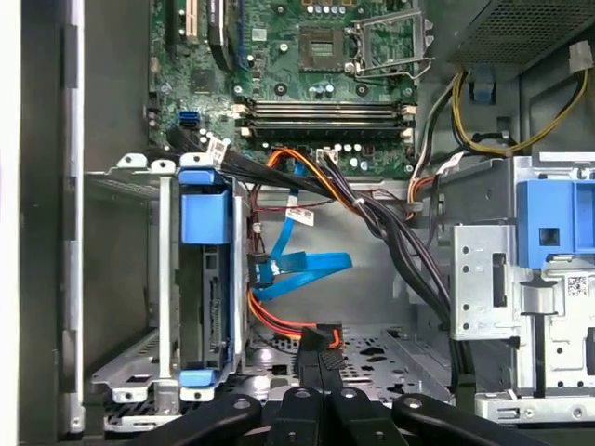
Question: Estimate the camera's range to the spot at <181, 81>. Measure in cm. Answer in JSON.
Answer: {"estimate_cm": 33}

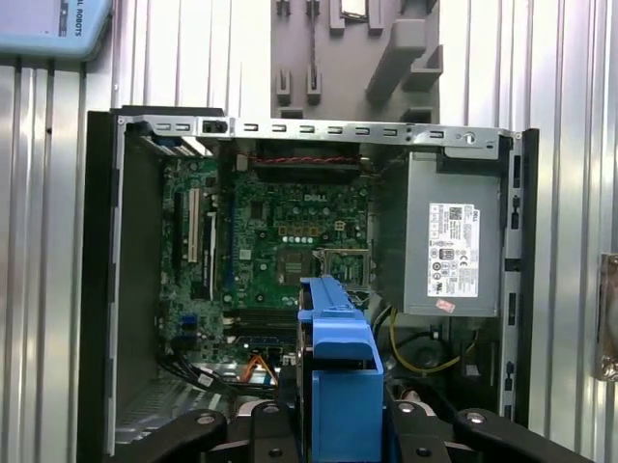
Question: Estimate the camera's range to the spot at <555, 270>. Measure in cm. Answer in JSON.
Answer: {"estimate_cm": 48}

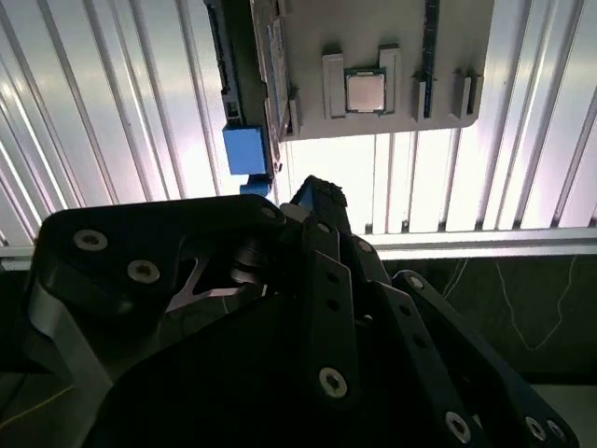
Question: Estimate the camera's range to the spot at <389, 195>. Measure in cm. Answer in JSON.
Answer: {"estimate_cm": 39}

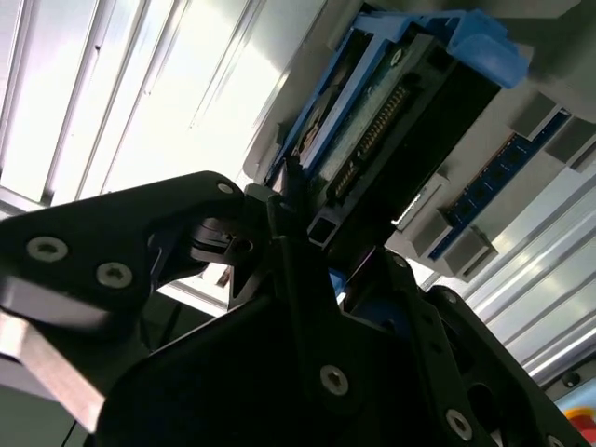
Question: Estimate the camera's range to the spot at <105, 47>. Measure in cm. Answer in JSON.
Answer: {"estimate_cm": 24}

